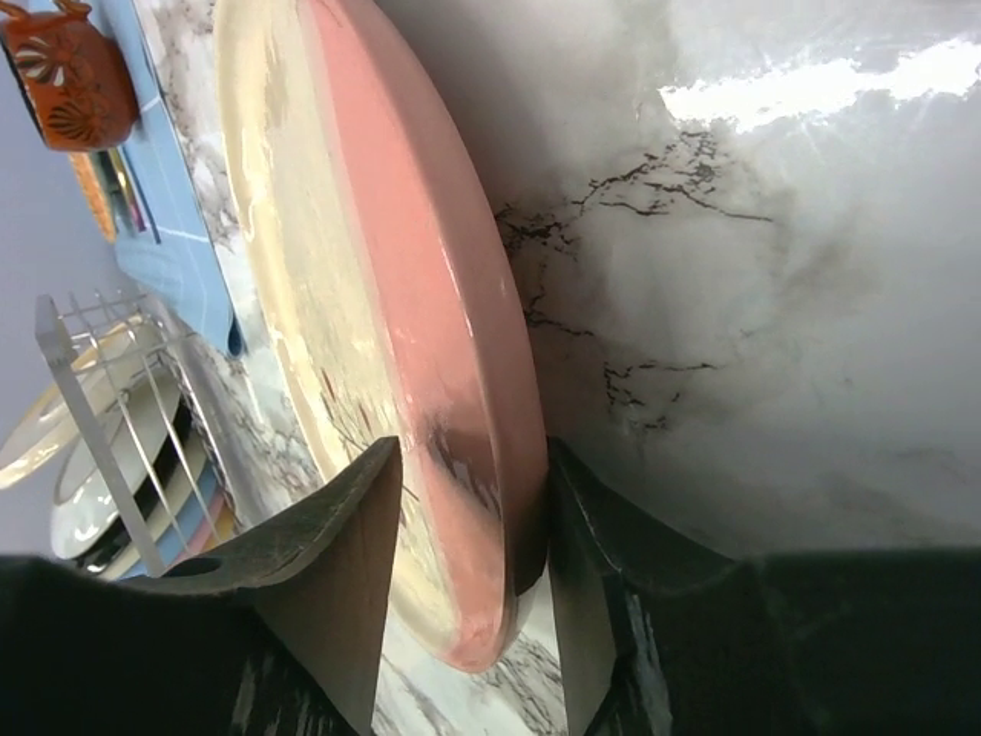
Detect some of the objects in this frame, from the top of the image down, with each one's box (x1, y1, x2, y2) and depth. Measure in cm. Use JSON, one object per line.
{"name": "brown clay mug", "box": [0, 0, 139, 152], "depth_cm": 36.4}
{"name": "blue cloth", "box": [90, 0, 244, 356], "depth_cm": 50.4}
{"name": "metal dish rack", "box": [35, 291, 235, 577], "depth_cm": 50.6}
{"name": "white plate", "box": [0, 316, 156, 489], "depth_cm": 51.8}
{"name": "white plate", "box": [51, 371, 181, 560], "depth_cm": 54.9}
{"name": "white plate", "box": [98, 435, 218, 580], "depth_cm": 55.5}

